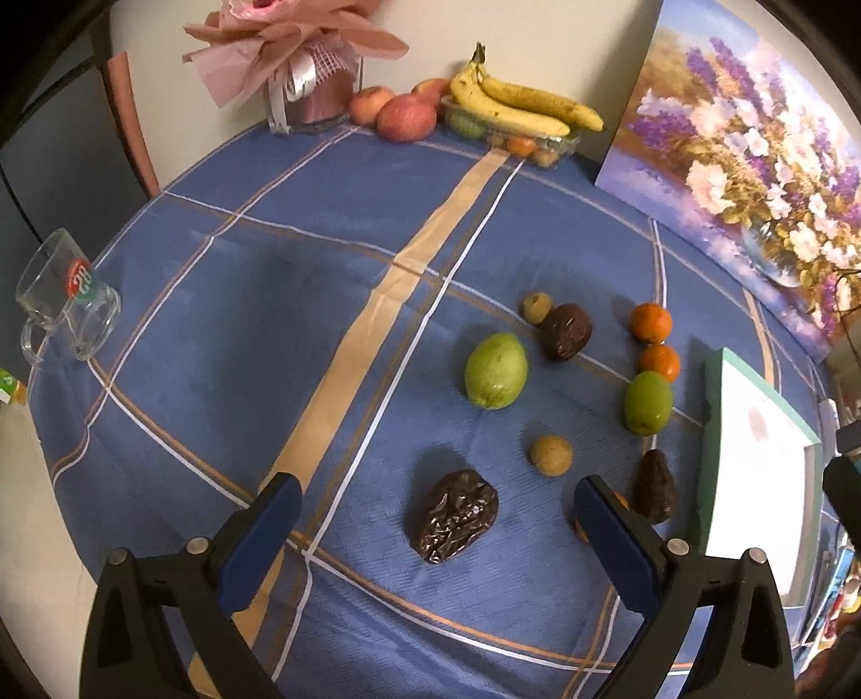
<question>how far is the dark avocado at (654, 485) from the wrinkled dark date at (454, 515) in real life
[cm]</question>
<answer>around 13.6 centimeters</answer>
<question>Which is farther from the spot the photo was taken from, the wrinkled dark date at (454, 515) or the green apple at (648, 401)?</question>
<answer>the green apple</answer>
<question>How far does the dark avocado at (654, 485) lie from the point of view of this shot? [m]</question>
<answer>around 0.176 meters</answer>
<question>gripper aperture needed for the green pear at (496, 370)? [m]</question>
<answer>around 0.039 meters</answer>
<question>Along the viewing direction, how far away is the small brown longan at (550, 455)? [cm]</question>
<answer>around 18.4 centimeters</answer>
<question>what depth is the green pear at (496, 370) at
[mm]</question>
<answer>around 189 millimeters</answer>
